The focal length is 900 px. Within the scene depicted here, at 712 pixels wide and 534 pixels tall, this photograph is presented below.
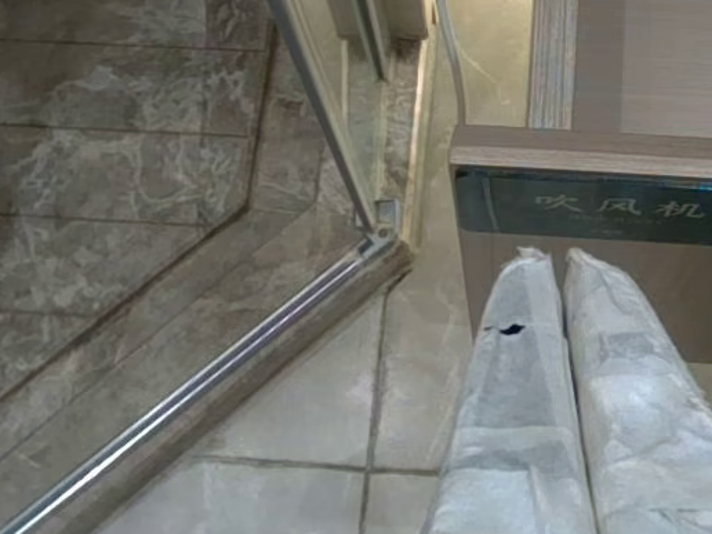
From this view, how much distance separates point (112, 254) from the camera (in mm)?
659

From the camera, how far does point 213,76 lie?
2.304ft

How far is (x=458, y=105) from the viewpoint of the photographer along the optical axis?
67.8 centimetres

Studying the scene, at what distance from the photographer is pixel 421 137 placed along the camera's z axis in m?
0.658

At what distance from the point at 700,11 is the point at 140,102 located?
0.421 m

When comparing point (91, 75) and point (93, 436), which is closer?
point (93, 436)

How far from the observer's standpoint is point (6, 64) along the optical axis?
71.9 cm

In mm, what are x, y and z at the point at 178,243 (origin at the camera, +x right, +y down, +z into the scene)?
(-123, -16, 658)

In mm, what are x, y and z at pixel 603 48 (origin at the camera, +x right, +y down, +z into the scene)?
(121, -107, 435)

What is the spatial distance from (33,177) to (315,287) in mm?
226

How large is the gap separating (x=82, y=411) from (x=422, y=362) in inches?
9.00

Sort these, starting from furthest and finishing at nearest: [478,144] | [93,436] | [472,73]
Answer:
[472,73], [93,436], [478,144]

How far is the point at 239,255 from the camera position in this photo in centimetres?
64.7

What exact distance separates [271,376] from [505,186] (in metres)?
0.400

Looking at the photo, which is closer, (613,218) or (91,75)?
(613,218)

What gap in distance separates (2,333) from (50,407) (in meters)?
0.064

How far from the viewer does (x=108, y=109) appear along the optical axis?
699 millimetres

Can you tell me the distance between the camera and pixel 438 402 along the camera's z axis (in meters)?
0.616

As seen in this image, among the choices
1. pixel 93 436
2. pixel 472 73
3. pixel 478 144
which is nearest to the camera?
pixel 478 144

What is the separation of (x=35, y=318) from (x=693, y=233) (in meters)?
0.498

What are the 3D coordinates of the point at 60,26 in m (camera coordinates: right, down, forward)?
(-0.221, -0.180, 0.727)

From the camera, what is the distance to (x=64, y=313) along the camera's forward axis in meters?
0.647

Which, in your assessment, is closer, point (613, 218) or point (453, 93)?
point (613, 218)
